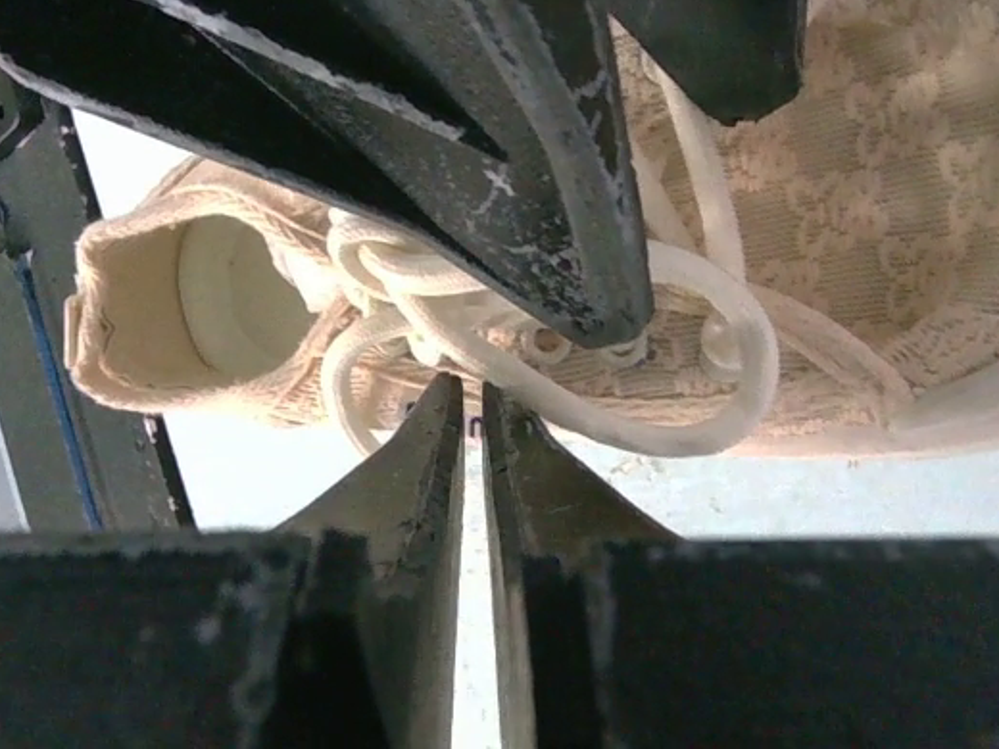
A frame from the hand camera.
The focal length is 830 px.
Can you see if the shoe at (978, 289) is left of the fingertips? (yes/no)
no
